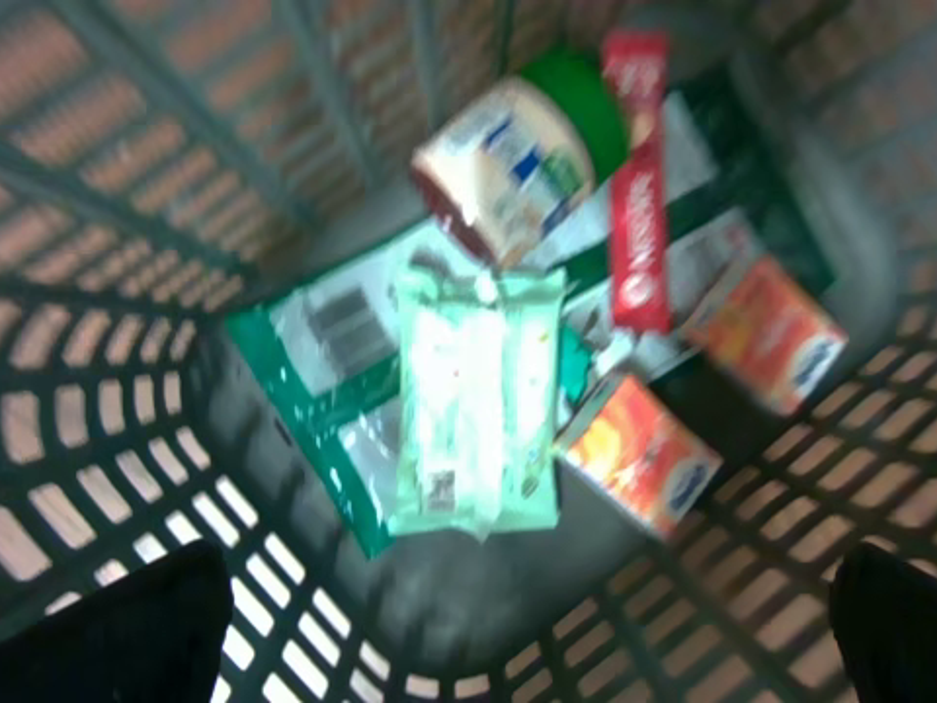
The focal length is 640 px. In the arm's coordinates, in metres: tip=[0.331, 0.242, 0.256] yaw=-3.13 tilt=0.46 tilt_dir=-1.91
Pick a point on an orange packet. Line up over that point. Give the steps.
Orange packet: at (631, 450)
Spot straight below the gripper: (450, 411)
Error right in the picture ≈ 0.088 m
Error up in the picture ≈ -0.020 m
Picture right, in the arm's axes = (cos(yaw), sin(yaw)) = (cos(-3.13), sin(-3.13)) = (-1.000, -0.012)
Picture up, in the arm's axes = (-sin(yaw), cos(yaw)) = (0.012, -1.000)
Move = error right * picture right + error up * picture up = 0.088 * (-1.000, -0.012) + (-0.020) * (0.012, -1.000) = (-0.088, 0.019) m
Target = tip + move = (0.331, 0.242) + (-0.088, 0.019) = (0.243, 0.261) m
Length of the move = sqrt((-0.088)^2 + 0.019^2) = 0.090 m
Lined up before moving (within 0.02 m)? 0.090 >= 0.02, so no
